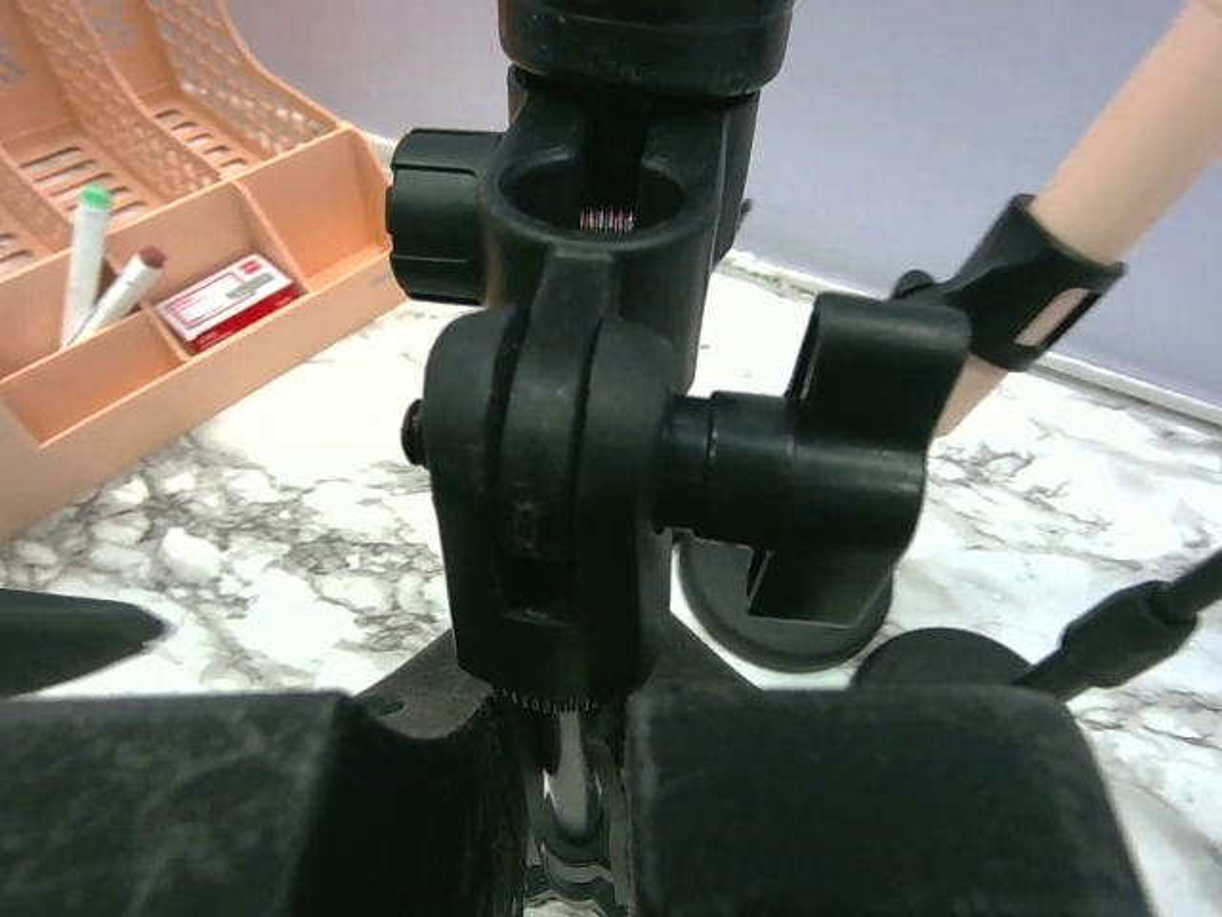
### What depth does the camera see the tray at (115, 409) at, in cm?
38.2cm

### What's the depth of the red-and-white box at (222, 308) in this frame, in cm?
42.9cm

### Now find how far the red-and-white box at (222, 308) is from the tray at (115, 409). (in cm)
8.3cm

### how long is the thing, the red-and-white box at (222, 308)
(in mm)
70mm

